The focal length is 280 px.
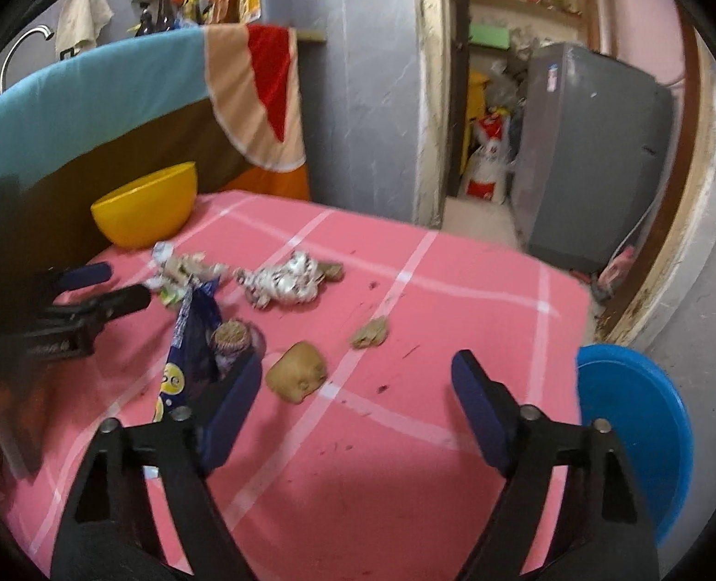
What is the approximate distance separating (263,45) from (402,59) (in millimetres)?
275

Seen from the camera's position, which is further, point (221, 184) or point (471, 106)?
point (471, 106)

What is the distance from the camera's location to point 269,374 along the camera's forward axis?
0.145 m

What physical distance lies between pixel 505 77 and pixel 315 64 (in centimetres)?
110.7

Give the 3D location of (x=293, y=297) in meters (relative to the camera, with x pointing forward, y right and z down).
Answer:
(0.179, -0.042, 0.005)

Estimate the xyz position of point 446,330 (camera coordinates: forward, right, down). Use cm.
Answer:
(16.6, 5.4, 2.5)

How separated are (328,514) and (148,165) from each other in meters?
0.407

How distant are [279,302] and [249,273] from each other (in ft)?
0.098

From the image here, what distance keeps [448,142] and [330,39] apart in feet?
1.191

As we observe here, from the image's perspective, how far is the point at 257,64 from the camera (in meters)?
0.314

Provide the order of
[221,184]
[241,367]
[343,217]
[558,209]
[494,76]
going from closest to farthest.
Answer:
[241,367] < [343,217] < [221,184] < [558,209] < [494,76]

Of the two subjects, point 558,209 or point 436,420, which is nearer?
point 436,420

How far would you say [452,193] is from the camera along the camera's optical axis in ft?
4.495

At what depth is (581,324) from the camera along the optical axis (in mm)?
175

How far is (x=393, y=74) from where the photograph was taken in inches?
17.52

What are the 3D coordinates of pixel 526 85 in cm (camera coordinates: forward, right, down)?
(85.2, 77.1, -91.5)

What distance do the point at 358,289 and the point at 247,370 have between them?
0.119 metres

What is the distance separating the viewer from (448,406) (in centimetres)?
12.9

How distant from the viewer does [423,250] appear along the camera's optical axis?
0.757ft

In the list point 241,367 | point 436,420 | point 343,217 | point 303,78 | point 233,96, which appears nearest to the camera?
point 241,367

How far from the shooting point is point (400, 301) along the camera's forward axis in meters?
0.192

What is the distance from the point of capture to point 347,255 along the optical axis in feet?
0.761
